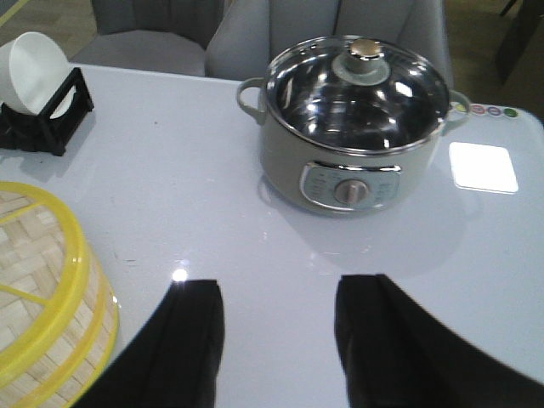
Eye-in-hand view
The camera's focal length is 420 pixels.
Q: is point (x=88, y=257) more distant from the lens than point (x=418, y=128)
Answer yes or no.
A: No
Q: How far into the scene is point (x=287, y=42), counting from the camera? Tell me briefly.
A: About 869 mm from the camera.
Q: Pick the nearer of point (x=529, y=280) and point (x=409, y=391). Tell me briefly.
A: Closer: point (x=409, y=391)
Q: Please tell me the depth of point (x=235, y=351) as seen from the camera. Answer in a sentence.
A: It's about 465 mm away.
